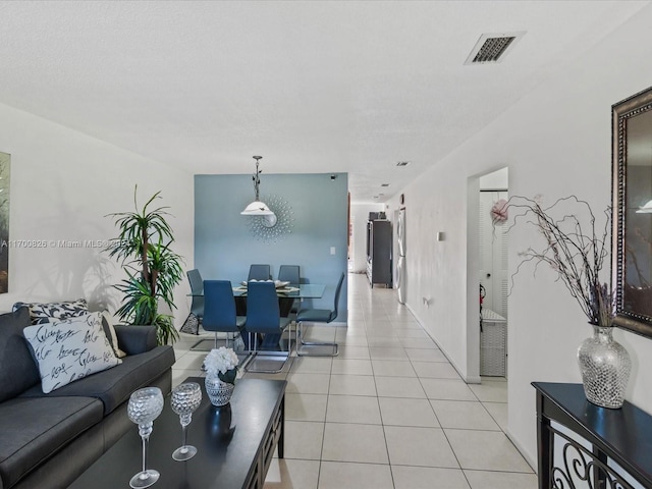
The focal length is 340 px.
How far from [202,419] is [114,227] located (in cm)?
273

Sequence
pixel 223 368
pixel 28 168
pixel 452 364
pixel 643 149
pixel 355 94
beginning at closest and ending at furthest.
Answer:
pixel 643 149
pixel 223 368
pixel 355 94
pixel 28 168
pixel 452 364

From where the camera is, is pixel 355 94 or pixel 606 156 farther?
pixel 355 94

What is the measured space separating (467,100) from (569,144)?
800mm

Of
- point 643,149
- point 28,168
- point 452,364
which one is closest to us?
point 643,149

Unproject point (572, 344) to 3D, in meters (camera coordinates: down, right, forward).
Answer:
(0.54, 1.32, 1.80)

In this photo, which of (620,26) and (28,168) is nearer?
(620,26)

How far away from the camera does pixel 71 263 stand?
3.12 metres

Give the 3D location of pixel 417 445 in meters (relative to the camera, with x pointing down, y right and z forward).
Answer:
(1.42, 0.64, 2.38)

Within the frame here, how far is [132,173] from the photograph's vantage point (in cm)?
400

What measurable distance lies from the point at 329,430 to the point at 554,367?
1.59 meters

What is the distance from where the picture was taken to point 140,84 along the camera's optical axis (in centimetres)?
211

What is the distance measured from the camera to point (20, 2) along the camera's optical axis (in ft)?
4.47

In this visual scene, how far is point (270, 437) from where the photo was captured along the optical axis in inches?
73.5

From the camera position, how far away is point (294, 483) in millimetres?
2020

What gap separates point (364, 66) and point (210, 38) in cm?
81

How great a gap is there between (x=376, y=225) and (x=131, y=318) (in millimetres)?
6593

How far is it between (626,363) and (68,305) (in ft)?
11.6

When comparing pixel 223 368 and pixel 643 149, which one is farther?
pixel 223 368

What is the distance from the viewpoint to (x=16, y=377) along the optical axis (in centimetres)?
211

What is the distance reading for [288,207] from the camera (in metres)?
5.56

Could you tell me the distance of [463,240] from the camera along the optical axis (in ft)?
11.2

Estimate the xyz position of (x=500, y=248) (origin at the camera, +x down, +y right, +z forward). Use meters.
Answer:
(0.04, 1.93, 3.73)
